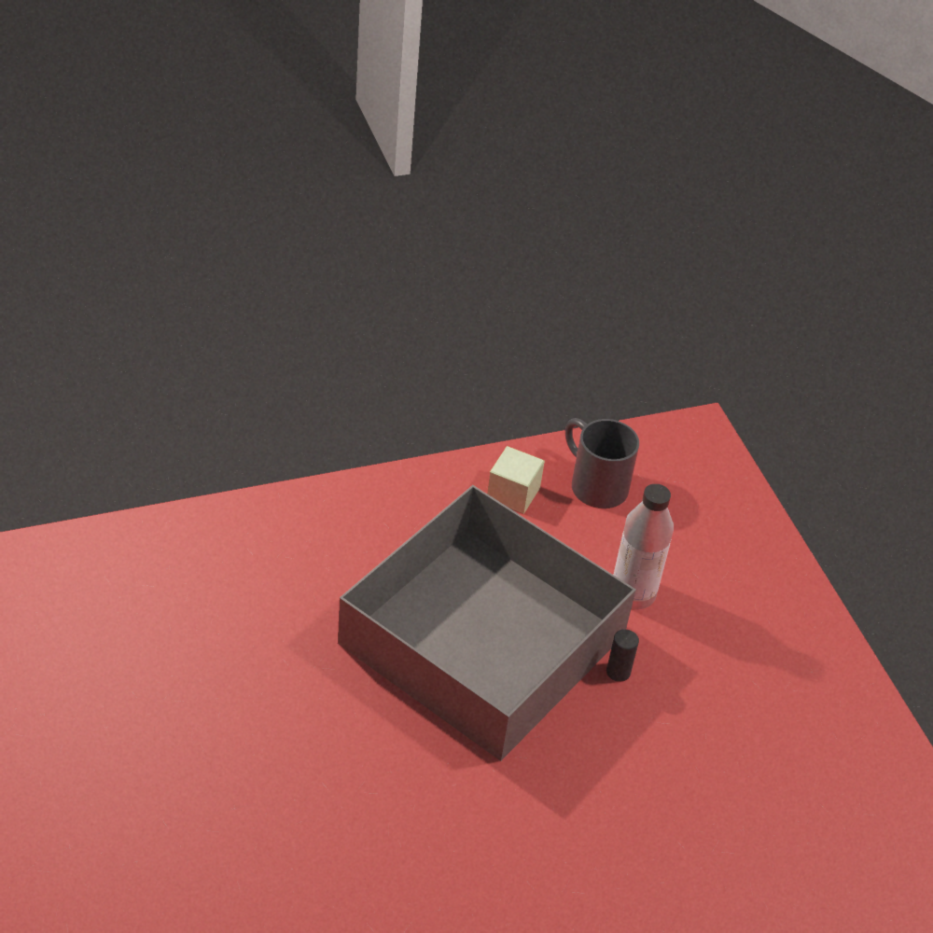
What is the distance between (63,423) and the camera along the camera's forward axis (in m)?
3.064

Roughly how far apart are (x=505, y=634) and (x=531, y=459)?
242mm

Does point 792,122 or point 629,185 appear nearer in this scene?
point 629,185

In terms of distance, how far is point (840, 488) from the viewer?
3115mm

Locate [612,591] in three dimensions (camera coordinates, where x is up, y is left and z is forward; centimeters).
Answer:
(-14.1, -16.5, 183.4)

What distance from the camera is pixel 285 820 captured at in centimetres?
165.9

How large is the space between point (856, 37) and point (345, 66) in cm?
132.2

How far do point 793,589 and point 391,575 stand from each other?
19.07 inches

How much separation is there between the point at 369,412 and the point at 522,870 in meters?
1.614

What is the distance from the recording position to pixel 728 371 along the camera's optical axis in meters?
3.324

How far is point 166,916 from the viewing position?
5.164ft

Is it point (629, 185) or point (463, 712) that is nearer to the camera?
point (463, 712)

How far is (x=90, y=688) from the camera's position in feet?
5.751

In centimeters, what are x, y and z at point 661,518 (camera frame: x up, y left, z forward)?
(-5.7, -21.5, 180.0)

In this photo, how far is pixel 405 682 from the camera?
1.772 metres

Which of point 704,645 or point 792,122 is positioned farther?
point 792,122

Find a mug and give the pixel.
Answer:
[603,461]

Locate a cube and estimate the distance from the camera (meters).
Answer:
[515,479], 1.955 meters

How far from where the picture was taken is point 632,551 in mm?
1831
